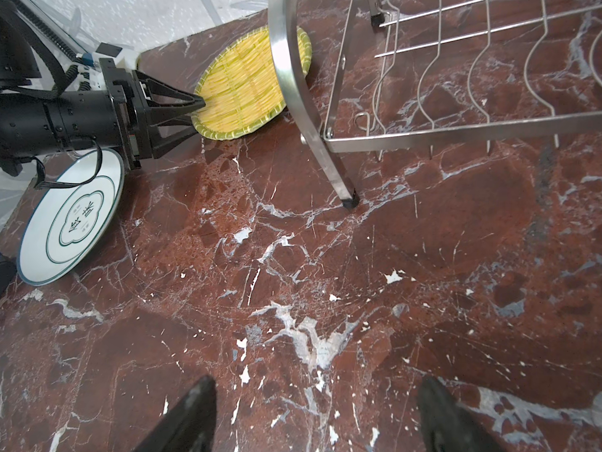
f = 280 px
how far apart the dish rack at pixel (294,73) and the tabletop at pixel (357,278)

0.146 metres.

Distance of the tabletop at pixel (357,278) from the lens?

0.228 metres.

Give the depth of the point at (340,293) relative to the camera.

0.229 metres.

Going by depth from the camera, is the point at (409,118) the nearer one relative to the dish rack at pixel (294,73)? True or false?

False.

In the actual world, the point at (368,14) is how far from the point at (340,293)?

0.329 metres.

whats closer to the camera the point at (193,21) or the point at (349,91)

The point at (349,91).

